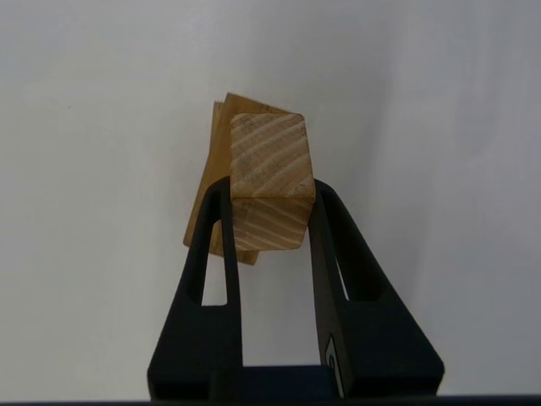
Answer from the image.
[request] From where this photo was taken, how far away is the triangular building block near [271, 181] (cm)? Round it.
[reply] 11 centimeters
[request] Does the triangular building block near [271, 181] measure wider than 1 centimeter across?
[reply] yes
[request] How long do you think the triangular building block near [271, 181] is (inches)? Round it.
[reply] 2 inches
